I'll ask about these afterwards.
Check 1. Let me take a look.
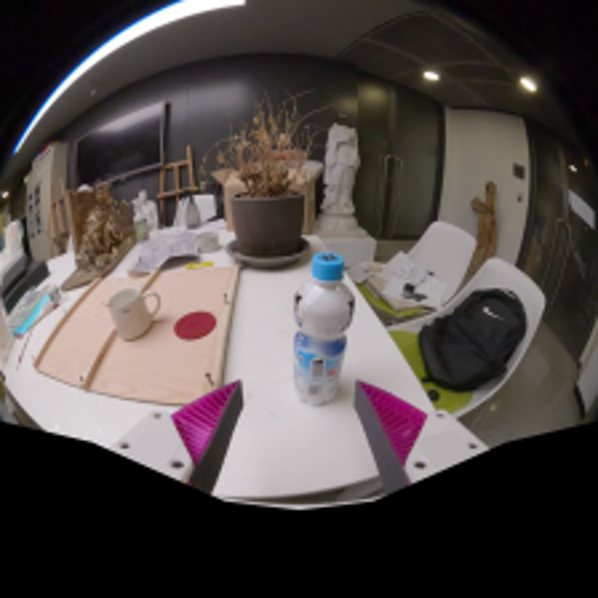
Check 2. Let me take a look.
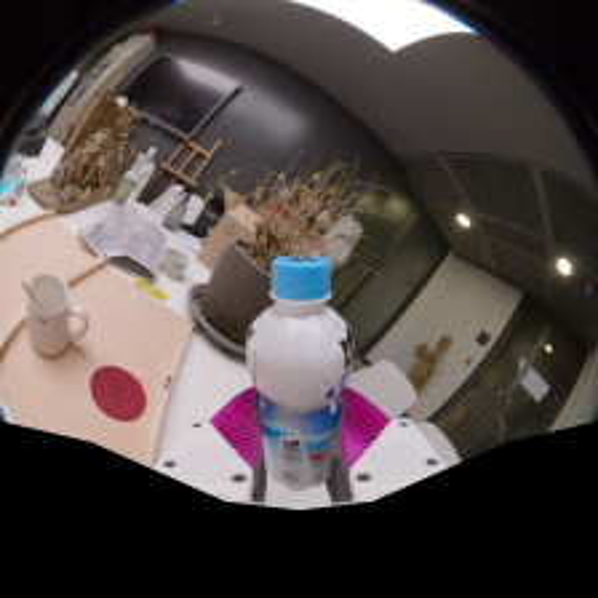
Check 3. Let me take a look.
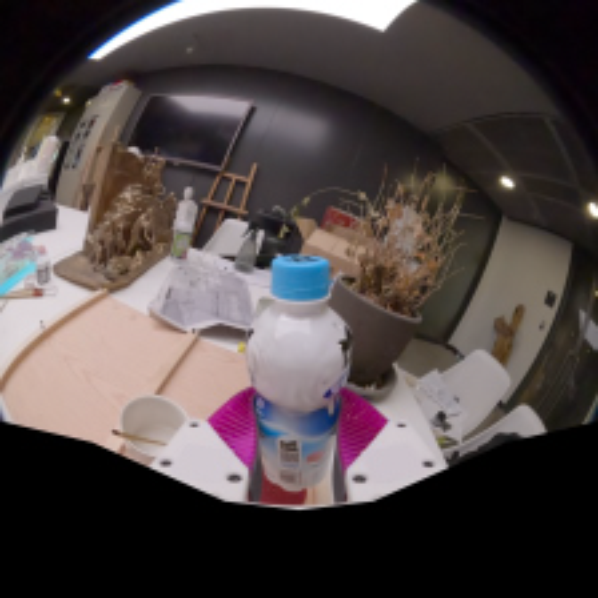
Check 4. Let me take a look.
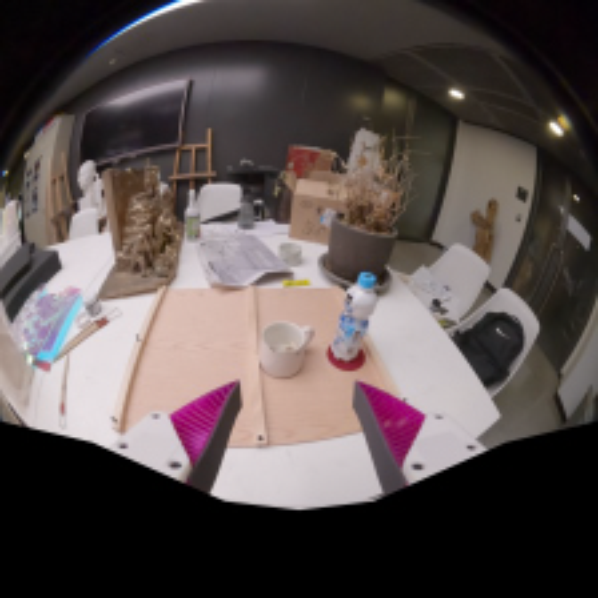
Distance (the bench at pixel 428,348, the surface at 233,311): 54.4 cm
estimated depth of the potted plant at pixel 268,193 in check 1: 61.6 cm
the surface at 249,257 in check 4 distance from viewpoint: 82.3 cm
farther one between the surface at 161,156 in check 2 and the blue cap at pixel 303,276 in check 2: The surface at 161,156 in check 2
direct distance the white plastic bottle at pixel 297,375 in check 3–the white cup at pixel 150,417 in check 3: 24.3 cm
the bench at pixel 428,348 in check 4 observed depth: 56.9 cm
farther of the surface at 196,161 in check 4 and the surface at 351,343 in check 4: The surface at 196,161 in check 4
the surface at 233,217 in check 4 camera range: 183.0 cm
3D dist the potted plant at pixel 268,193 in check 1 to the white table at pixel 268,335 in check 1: 41.5 cm
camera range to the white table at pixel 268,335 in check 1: 42.5 cm
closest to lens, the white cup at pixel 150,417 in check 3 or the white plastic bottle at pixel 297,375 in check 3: The white plastic bottle
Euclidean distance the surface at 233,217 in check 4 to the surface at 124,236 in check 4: 129.7 cm
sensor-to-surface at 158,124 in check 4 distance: 151.2 cm
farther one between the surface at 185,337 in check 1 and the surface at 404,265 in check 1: The surface at 404,265 in check 1
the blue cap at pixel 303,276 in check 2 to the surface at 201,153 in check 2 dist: 257.2 cm
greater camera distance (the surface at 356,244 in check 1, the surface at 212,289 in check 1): The surface at 356,244 in check 1
